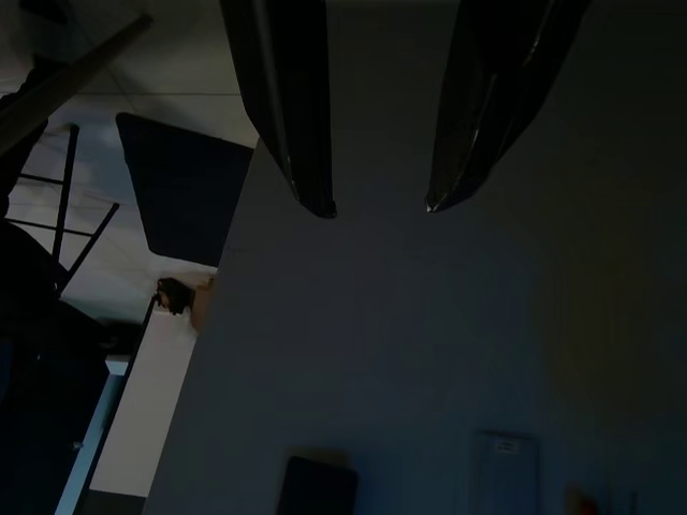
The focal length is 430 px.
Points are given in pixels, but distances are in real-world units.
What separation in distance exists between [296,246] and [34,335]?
76.8cm

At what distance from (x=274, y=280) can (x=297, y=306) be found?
38 mm

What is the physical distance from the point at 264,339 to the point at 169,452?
12.1cm

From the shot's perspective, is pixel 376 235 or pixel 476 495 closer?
pixel 476 495

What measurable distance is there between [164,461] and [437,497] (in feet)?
0.733

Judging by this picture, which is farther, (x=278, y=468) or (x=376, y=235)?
(x=376, y=235)

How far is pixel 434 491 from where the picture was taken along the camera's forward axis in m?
0.333

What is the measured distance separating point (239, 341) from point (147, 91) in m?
0.888

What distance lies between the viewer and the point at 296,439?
1.151 ft

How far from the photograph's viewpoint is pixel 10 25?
0.895m

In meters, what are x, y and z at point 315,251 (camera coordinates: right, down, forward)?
(-0.032, -0.011, 0.437)

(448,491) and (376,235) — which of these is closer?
(448,491)

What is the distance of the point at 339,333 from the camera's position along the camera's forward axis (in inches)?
15.55

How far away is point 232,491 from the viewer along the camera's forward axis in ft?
1.083

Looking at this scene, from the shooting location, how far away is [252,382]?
0.374m

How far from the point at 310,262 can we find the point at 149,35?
30.46 inches

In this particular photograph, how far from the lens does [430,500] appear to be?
0.330 meters

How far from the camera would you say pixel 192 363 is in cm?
38.5

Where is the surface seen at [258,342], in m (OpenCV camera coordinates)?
(-0.082, 0.075, 0.392)

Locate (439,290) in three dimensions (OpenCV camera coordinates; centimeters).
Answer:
(9.1, 2.7, 41.3)

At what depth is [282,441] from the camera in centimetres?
35.0
